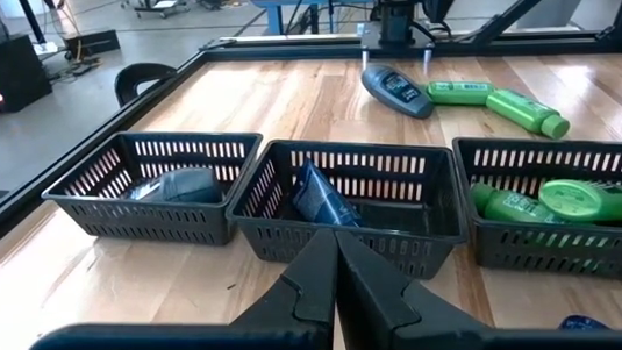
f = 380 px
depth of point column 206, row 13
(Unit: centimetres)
About 582.3 centimetres
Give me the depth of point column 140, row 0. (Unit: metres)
About 5.966 metres
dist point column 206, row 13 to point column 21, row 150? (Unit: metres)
About 3.969 metres
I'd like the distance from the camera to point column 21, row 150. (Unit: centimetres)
About 262.5 centimetres
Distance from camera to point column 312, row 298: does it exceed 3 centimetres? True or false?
True
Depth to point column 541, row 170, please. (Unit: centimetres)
About 32.2 centimetres
